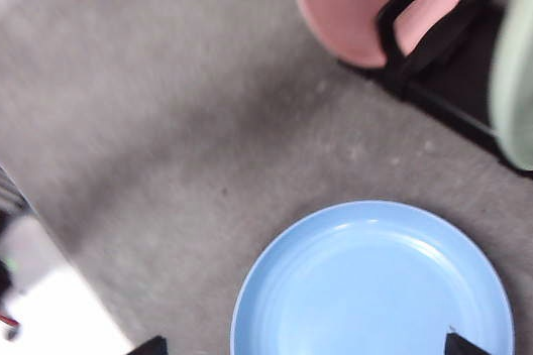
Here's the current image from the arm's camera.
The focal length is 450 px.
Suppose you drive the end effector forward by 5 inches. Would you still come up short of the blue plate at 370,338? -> yes
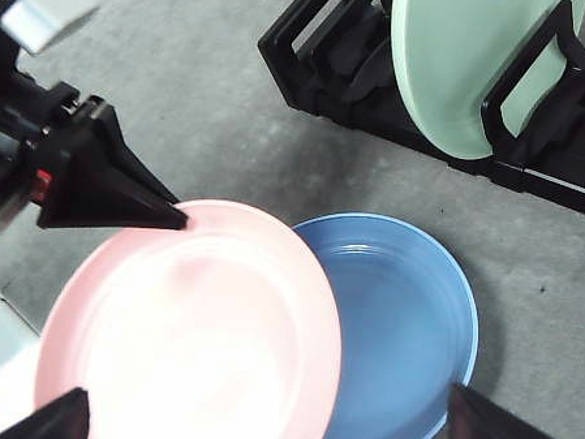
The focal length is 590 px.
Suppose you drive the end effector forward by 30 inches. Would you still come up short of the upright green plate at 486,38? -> no
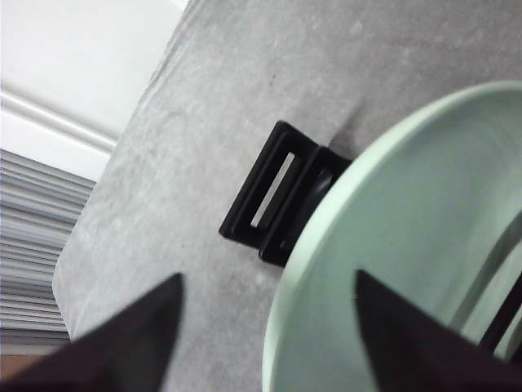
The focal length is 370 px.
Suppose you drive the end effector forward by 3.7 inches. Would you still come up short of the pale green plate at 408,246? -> no
